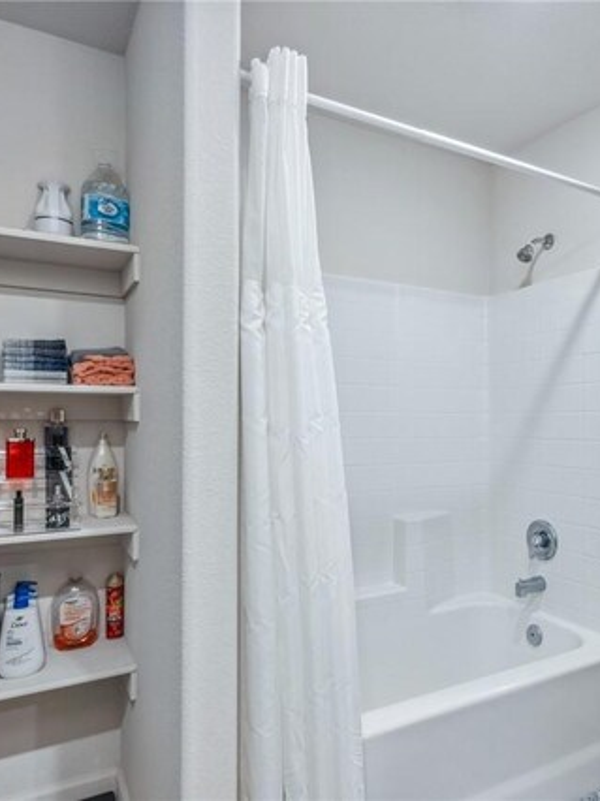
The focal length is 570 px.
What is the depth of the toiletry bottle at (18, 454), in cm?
166.8
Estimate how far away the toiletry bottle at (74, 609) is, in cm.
177.1
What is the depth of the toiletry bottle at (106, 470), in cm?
180.2
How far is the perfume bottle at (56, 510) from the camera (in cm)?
162.7
